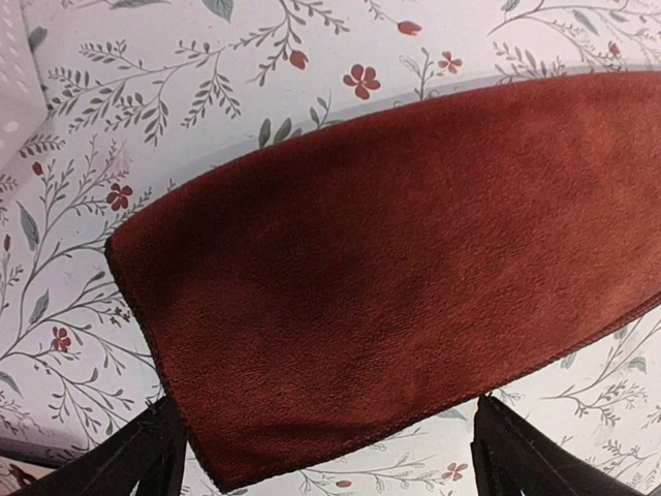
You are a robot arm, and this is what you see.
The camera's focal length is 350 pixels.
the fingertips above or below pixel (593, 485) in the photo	above
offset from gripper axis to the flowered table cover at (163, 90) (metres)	left: 0.08, then up: 0.09
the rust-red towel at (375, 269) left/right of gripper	right
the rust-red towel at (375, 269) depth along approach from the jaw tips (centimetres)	7
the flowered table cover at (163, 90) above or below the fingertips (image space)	above
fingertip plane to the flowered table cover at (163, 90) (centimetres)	10
